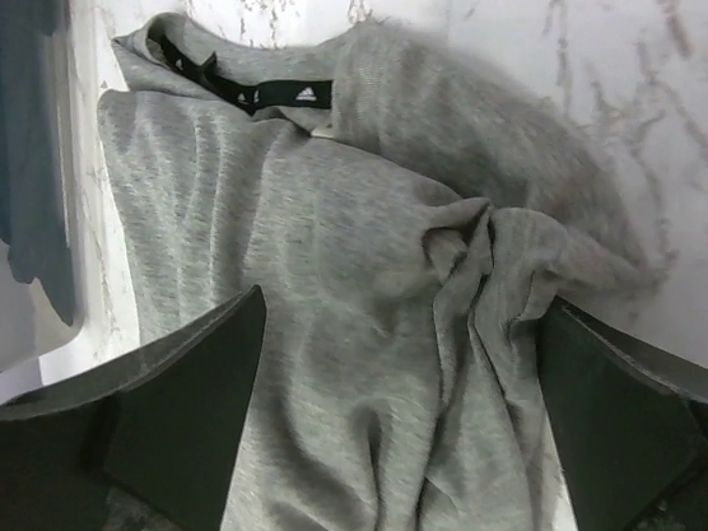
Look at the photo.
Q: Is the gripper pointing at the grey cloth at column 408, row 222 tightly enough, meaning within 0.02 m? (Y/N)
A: N
